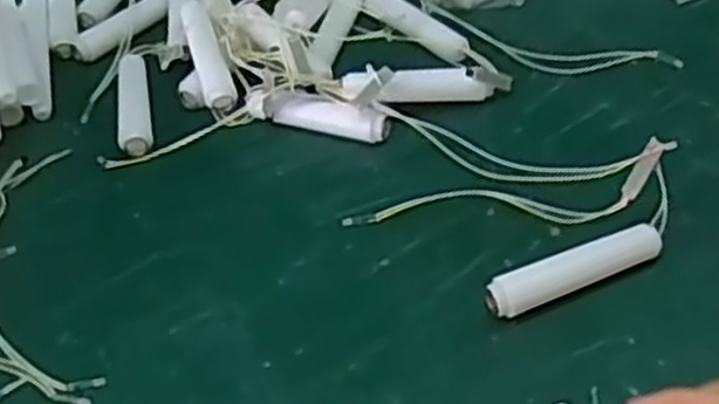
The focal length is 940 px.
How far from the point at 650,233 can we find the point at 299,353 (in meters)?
0.181

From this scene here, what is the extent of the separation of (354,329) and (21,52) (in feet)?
1.050

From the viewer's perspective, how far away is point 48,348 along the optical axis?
469 mm

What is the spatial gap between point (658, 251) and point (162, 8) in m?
0.380

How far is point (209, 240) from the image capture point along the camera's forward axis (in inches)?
20.03

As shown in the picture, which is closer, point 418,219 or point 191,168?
point 418,219

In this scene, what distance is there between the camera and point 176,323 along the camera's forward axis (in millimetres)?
471

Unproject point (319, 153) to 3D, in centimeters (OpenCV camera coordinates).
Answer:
(-2.4, -2.8, 55.0)

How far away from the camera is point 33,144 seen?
580 mm

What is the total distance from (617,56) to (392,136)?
155mm

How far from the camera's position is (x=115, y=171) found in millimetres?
559

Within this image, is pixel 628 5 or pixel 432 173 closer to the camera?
pixel 432 173

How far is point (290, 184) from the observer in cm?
53.3

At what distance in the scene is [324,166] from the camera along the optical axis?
54.3cm

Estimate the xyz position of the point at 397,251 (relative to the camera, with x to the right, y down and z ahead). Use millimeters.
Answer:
(20, 26, 489)

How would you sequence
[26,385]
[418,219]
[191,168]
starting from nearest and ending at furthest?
[26,385] → [418,219] → [191,168]

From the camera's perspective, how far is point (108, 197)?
1.795ft

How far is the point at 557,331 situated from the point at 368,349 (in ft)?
0.294

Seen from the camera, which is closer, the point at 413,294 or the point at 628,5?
the point at 413,294

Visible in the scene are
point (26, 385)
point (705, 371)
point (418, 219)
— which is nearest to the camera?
point (705, 371)

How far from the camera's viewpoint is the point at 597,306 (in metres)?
0.446

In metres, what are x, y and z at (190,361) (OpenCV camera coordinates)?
(-0.081, 0.076, 0.453)

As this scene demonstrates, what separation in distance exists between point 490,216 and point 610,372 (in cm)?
11.3
